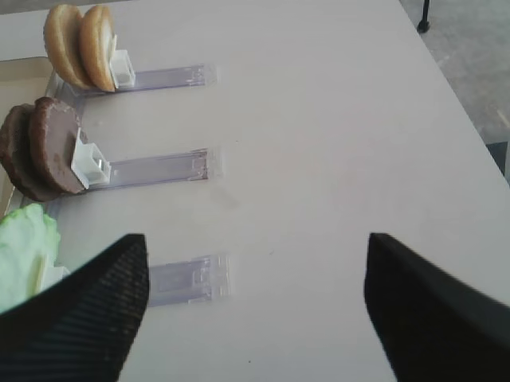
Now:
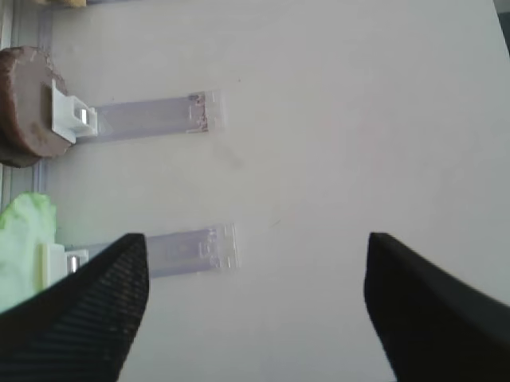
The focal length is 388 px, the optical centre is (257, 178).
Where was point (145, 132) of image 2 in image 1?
[151, 181]
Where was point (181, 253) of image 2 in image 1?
[174, 283]
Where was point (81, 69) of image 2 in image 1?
[103, 137]
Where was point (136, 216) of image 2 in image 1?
hidden
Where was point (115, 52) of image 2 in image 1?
[134, 125]
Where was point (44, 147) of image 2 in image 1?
[61, 177]
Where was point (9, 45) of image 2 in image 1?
hidden
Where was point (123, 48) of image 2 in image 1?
[141, 121]
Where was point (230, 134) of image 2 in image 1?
[227, 181]
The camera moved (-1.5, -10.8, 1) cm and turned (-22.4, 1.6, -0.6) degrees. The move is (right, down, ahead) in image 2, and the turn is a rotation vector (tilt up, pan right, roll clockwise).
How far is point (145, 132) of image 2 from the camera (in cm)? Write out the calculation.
Match in image 1: (151, 181)
Lens distortion: small
Corrected for the turn = (151, 181) rotated by (22.4, -1.6, 0.6) degrees = (131, 20)
Disparity in y = 20 - 132 = -112 px
Pixels from centre = 20 - 178 = -158 px
Depth = (focal length × move down - pixels from centre × move ahead) / disparity = (388 × (-10.8) - (-158) × 1) / (-112) = (-4190.4 - (-158)) / (-112) = -4032.4 / (-112) = 36.0 cm
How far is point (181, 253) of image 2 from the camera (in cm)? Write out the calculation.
Match in image 1: (174, 283)
Lens distortion: small
Corrected for the turn = (174, 283) rotated by (22.4, -1.6, 0.6) degrees = (165, 128)
Disparity in y = 128 - 253 = -125 px
Pixels from centre = 128 - 178 = -50 px
Depth = (focal length × move down - pixels from centre × move ahead) / disparity = (388 × (-10.8) - (-50) × 1) / (-125) = (-4190.4 - (-50)) / (-125) = -4140.4 / (-125) = 33.1 cm
